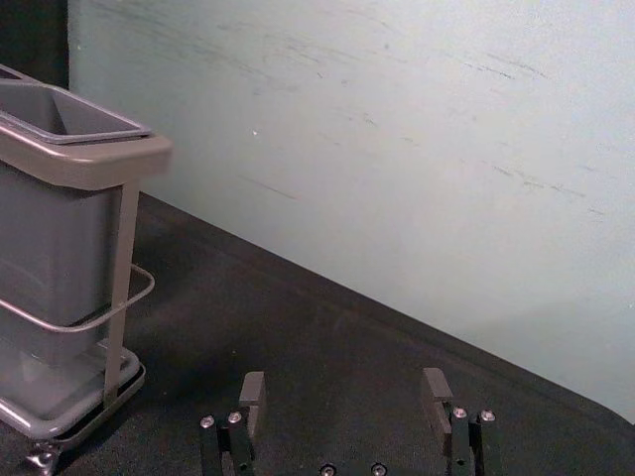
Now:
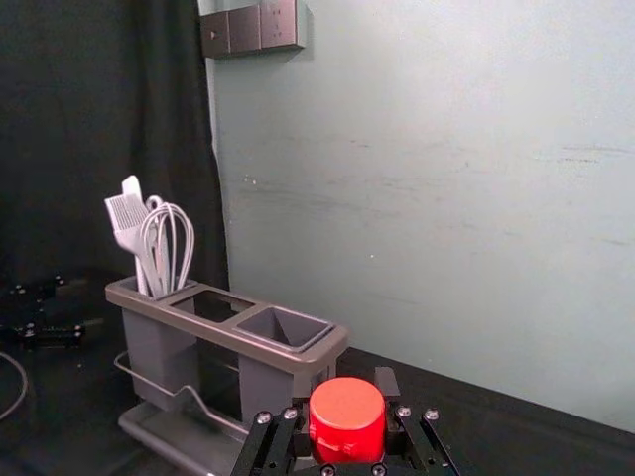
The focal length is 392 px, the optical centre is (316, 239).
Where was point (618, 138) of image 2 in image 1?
[543, 58]
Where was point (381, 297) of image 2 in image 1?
[255, 183]
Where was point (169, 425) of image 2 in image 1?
out of view
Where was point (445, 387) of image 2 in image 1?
[303, 280]
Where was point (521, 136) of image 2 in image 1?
[452, 27]
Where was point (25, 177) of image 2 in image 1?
out of view
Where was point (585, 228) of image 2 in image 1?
[481, 150]
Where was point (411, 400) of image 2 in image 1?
[260, 287]
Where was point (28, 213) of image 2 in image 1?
out of view
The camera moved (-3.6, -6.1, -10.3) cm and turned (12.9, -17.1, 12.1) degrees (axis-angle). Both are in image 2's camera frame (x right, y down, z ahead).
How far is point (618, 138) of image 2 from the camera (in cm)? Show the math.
Same point in image 1: (543, 58)
Lens distortion: small
Corrected for the turn = (543, 58) rotated by (-12.9, 17.1, -12.1) degrees = (656, 67)
Shift in y = 67 - 138 = -71 px
Pixels from centre = 67 - 239 = -172 px
Depth = (focal length × move down - pixels from centre × move ahead) / shift = (392 × (-6.1) - (-172) × (-10.3)) / (-71) = (-2391.2 - 1771.6) / (-71) = -4162.8 / (-71) = 58.6 cm
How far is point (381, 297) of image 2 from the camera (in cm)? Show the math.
Same point in image 1: (255, 183)
Lens distortion: small
Corrected for the turn = (255, 183) rotated by (-12.9, 17.1, -12.1) degrees = (372, 273)
Shift in y = 273 - 297 = -24 px
Pixels from centre = 273 - 239 = 34 px
Depth = (focal length × move down - pixels from centre × move ahead) / shift = (392 × (-6.1) - 34 × (-10.3)) / (-24) = (-2391.2 - (-350.2)) / (-24) = -2041 / (-24) = 85.0 cm
